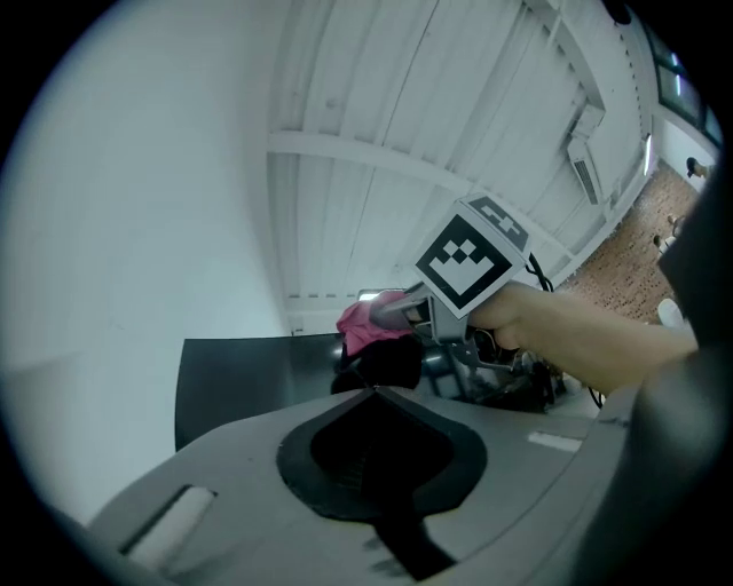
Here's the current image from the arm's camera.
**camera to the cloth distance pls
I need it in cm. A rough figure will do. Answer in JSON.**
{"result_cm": 25}

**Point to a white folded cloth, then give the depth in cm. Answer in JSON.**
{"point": null, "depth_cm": null}

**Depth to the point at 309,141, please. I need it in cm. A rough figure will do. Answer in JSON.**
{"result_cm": 75}

